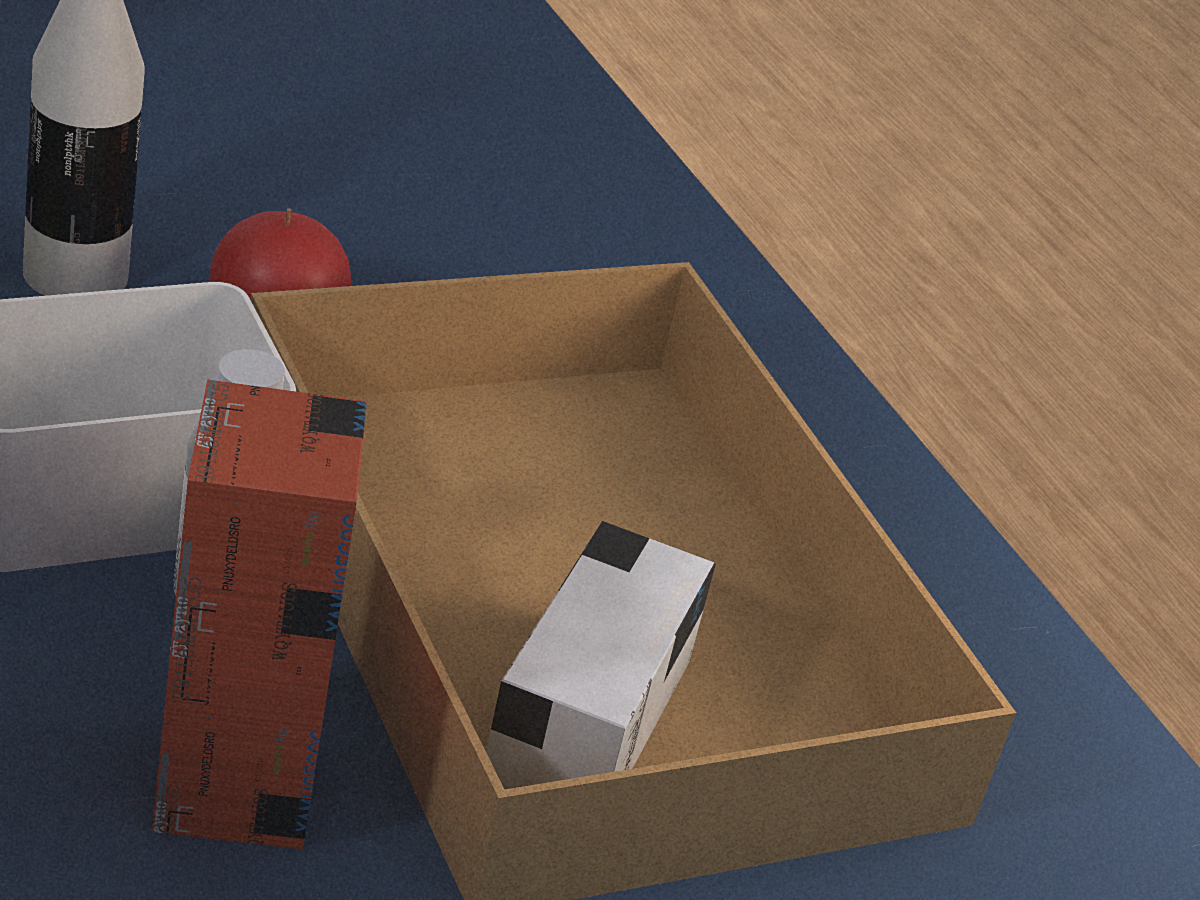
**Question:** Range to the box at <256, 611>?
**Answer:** Somewhere near 1.0 m.

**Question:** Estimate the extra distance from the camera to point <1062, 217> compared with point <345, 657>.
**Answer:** By about 1.8 m.

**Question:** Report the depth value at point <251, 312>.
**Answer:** It's 1.3 m away.

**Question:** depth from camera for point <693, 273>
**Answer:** Somewhere near 1.4 m.

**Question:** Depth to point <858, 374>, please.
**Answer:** I'd estimate 1.5 m.

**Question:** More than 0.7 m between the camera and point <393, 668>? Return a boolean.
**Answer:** True

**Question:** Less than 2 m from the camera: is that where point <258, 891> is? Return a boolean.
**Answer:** True

